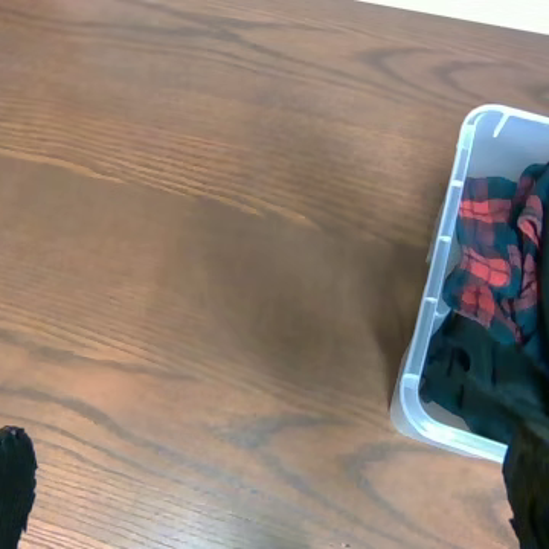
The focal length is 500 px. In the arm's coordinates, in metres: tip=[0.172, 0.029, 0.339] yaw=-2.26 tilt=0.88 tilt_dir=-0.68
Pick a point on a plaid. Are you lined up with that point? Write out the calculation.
Plaid: pixel (491, 282)
Going straight down, the gripper lands at: (257, 487)
Offset right in the image ≈ 0.164 m
Offset up in the image ≈ 0.131 m
Image right, in the arm's axes = (cos(yaw), sin(yaw)) = (cos(-2.26), sin(-2.26)) = (-0.636, -0.772)
Image up, in the arm's axes = (-sin(yaw), cos(yaw)) = (0.772, -0.636)
Move = offset right * image right + offset up * image up = 0.164 * (-0.636, -0.772) + 0.131 * (0.772, -0.636) = (-0.003, -0.210) m
Goal = tip + move = (0.172, 0.029) + (-0.003, -0.210) = (0.169, -0.181) m
Distance to move = sqrt((-0.003)^2 + (-0.210)^2) = 0.210 m
Lined up (within 0.02 m)? 0.210 >= 0.02, so no
